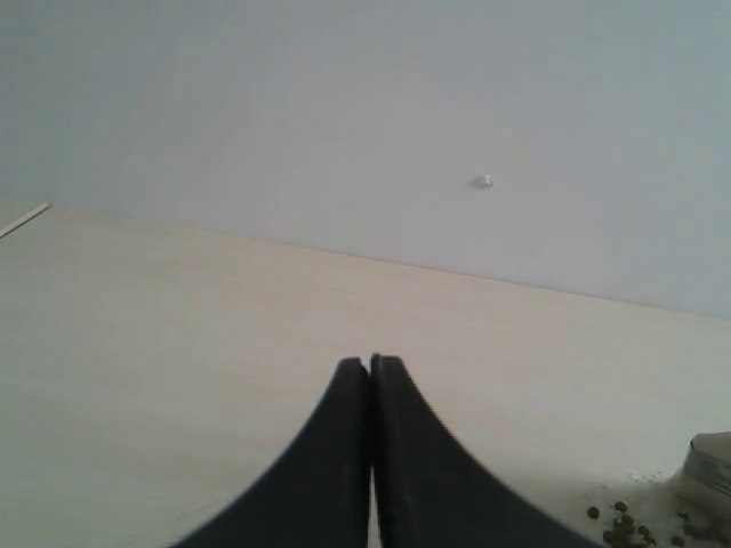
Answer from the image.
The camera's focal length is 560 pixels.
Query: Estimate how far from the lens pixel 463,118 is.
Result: 61.8 centimeters
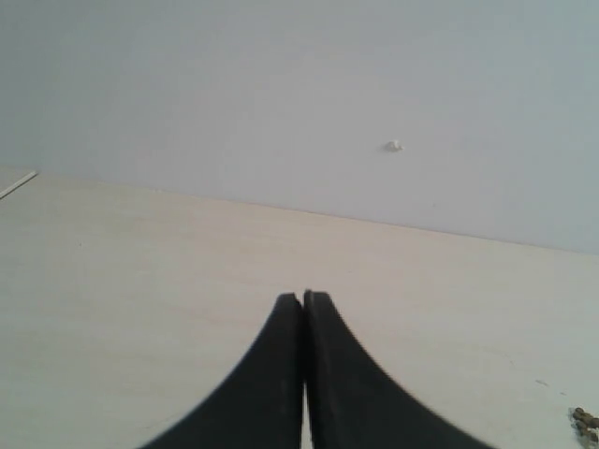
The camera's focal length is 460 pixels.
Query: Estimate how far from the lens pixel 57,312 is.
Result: 43.4 centimeters
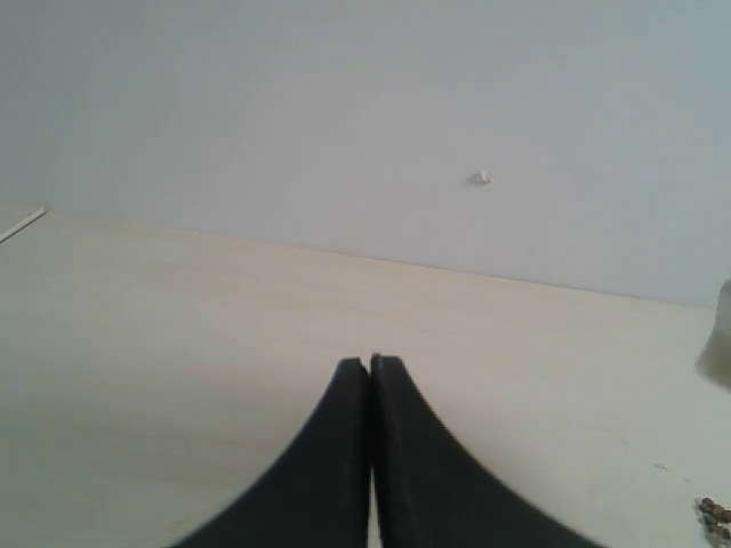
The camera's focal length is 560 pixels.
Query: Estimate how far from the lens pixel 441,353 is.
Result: 54.7 centimeters
